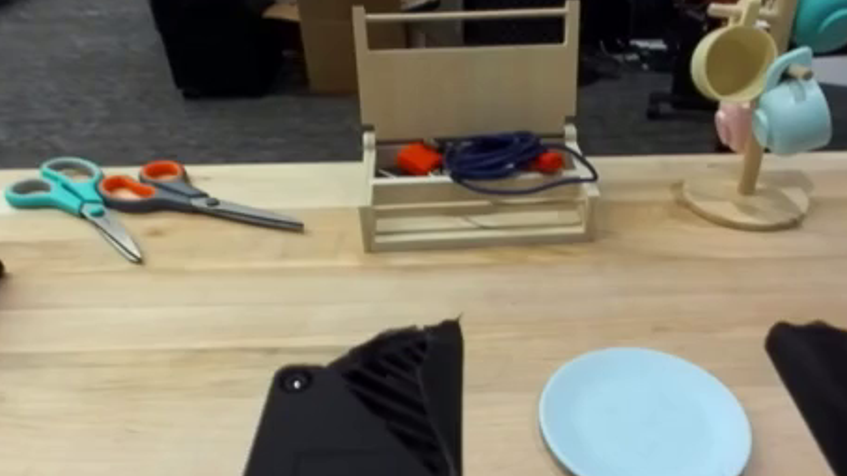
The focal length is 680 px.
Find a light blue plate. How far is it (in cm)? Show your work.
Position in the image: (646, 428)
Opposite edges: (538, 427), (750, 427)
Span in the image = 750 - 538 = 212 px
Real span ≈ 11.6 cm
Distance from the camera = focal length · real span / span in the image = 680 · 11.6 / 212 = 37.2 cm
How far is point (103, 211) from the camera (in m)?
0.578
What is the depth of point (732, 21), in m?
0.498
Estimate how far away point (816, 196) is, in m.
0.592
